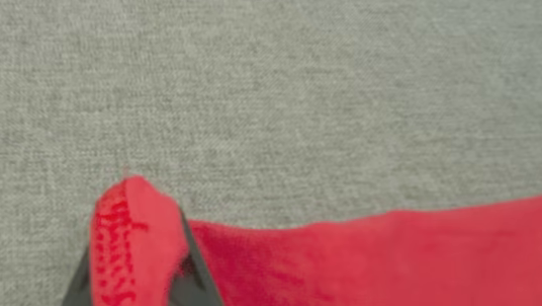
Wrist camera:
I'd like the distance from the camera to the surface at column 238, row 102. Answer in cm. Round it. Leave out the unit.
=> 14
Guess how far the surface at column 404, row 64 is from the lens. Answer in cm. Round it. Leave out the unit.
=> 17
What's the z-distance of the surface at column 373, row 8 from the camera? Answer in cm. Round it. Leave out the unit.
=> 19
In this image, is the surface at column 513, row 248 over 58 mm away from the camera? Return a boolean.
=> True
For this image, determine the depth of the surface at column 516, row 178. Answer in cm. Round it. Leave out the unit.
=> 15
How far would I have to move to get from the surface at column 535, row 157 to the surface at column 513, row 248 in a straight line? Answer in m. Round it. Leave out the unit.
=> 0.04
